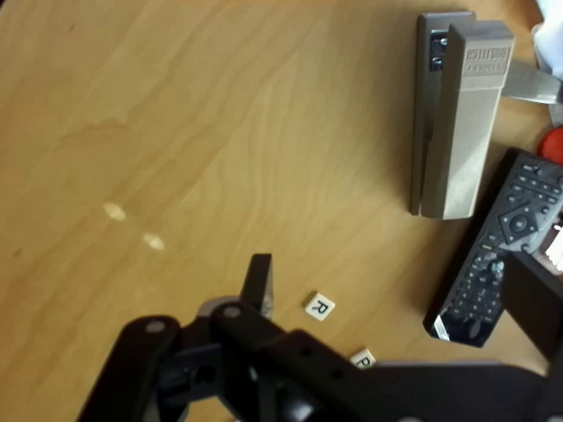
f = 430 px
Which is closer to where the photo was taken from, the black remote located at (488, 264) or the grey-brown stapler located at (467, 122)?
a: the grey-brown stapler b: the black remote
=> a
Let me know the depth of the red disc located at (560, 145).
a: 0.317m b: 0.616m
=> a
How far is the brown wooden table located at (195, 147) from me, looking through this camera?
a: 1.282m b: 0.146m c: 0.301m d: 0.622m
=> c
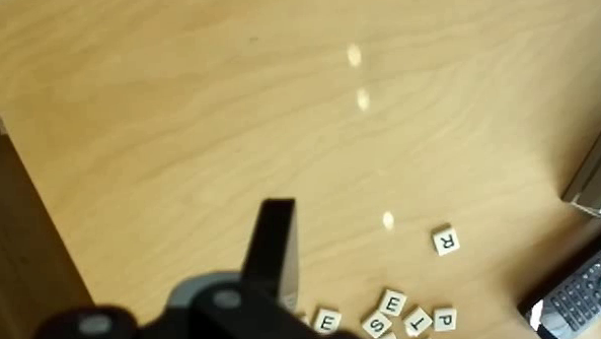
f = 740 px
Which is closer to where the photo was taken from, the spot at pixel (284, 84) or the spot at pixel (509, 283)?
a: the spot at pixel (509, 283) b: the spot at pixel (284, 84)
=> b
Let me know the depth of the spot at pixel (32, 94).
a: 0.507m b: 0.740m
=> a
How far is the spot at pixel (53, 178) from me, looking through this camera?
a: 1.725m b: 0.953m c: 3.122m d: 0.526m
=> d
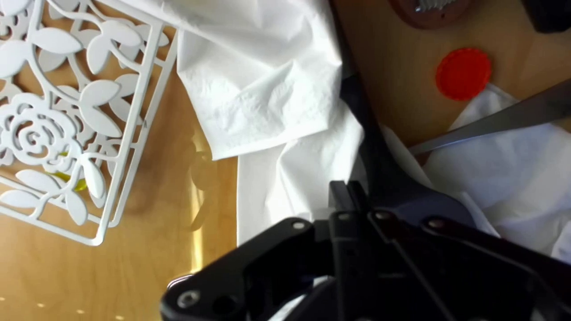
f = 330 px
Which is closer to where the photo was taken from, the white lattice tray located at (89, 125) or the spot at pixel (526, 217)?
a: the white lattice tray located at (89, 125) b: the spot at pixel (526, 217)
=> a
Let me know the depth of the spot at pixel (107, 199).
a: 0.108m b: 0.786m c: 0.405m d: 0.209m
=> d
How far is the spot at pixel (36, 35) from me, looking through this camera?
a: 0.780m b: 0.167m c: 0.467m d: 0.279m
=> b
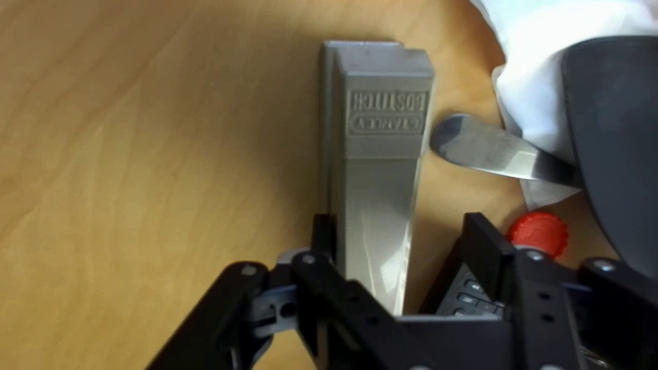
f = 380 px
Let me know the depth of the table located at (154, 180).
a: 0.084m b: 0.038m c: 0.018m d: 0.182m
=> d
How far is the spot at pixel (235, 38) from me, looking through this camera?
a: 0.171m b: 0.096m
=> a
